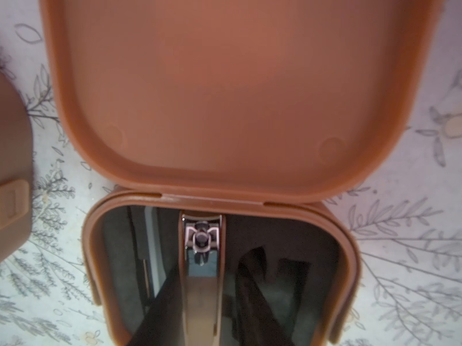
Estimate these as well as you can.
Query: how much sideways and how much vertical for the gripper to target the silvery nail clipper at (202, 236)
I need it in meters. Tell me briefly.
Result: You'd go 0.003 meters left and 0.031 meters up.
